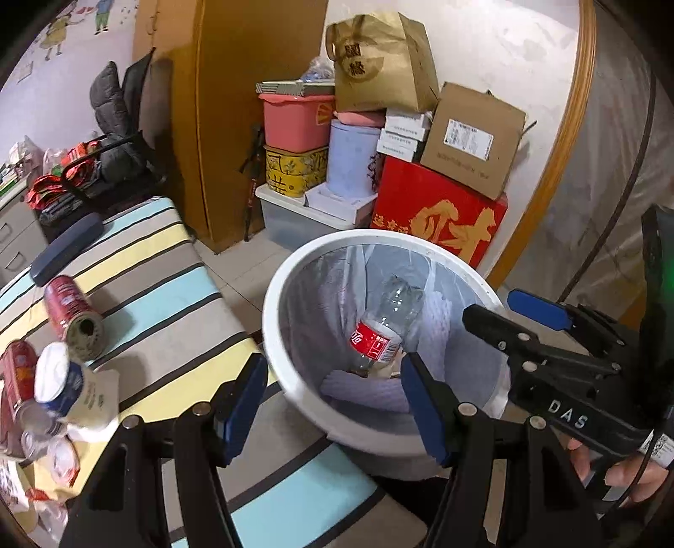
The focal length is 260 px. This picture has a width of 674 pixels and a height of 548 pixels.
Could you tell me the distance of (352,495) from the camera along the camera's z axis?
0.124 m

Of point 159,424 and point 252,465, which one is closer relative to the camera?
point 159,424

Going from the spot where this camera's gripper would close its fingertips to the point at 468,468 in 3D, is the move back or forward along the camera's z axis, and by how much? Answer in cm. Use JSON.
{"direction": "back", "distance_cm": 8.3}

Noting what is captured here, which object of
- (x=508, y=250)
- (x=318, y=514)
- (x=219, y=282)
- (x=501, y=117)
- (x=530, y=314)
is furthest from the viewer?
(x=219, y=282)

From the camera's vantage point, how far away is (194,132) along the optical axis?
60.2 centimetres

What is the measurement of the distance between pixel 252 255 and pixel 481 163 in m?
0.865

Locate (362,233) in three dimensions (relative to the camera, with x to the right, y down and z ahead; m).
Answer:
(0.034, -0.065, 0.289)

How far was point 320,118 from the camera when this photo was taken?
703 mm

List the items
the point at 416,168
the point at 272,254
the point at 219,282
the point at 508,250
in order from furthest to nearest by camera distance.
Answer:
the point at 272,254 → the point at 219,282 → the point at 508,250 → the point at 416,168

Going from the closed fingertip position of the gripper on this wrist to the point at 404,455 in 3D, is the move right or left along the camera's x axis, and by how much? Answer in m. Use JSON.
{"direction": "right", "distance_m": 0.045}

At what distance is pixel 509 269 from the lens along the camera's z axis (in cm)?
80.0

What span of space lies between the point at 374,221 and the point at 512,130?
0.542 meters

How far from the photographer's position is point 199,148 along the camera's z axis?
64.1cm

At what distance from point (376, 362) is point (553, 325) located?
209mm

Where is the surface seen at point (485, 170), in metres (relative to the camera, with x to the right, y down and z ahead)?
(0.387, -0.307, 0.524)

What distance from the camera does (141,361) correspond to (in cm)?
16.1

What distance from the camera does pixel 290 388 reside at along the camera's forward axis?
0.525ft

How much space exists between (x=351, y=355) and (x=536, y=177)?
0.786 metres

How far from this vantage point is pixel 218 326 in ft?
0.643

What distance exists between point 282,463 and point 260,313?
0.723m

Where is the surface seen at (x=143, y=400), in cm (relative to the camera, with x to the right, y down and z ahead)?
(-14.0, 8.0, 14.1)

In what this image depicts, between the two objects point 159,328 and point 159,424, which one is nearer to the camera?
point 159,424

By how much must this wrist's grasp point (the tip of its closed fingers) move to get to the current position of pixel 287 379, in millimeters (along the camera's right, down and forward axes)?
(-30, 23, 33)

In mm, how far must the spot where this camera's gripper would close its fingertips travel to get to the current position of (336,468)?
77

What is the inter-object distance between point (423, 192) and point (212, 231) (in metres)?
0.750

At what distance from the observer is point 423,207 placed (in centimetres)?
71.8

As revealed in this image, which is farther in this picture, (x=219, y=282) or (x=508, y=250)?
(x=219, y=282)
